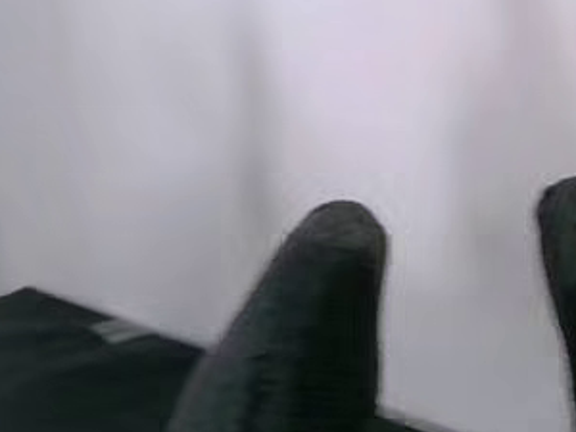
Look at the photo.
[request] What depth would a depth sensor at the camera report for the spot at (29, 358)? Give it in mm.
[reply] 843
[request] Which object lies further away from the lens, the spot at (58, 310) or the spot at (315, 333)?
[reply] spot at (58, 310)
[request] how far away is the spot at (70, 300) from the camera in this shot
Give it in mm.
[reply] 855
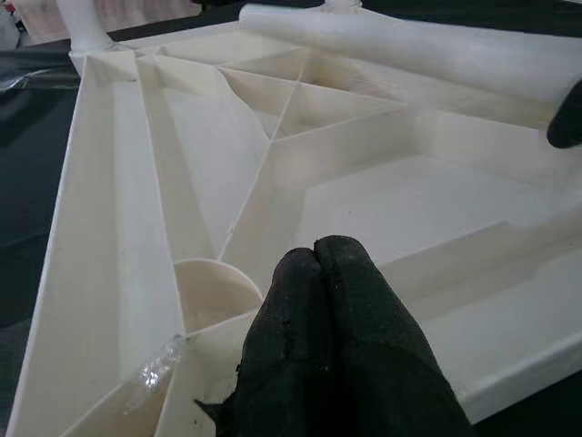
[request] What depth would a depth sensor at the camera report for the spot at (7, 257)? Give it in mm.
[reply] 185
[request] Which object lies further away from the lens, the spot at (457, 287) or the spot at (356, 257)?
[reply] spot at (457, 287)
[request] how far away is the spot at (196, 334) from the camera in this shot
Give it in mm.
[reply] 99
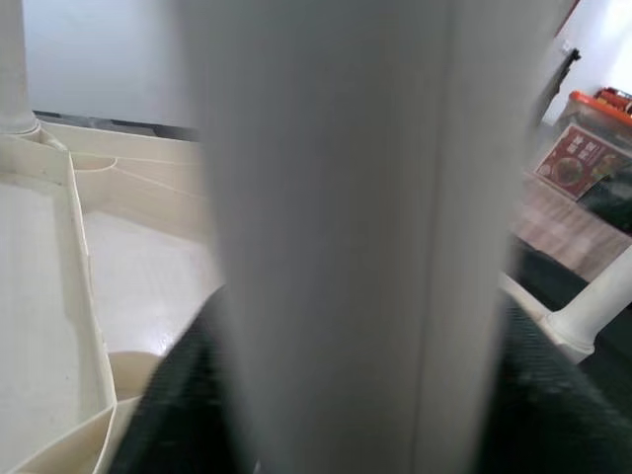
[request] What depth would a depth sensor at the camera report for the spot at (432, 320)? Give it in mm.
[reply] 64
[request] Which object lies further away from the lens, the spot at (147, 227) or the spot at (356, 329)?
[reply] spot at (147, 227)
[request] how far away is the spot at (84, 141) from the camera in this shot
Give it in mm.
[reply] 338
